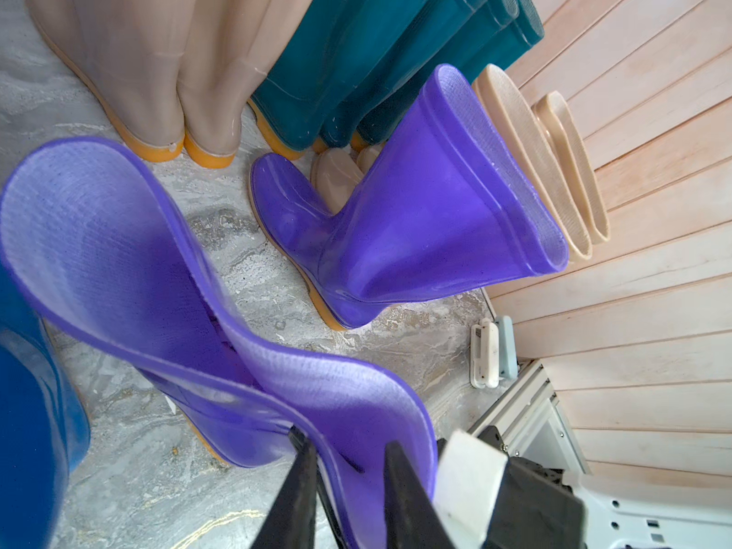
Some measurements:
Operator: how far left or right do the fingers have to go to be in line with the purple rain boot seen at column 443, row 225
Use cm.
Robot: right by 7.1
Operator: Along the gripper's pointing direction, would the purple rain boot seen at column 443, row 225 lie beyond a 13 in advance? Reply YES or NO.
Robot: NO
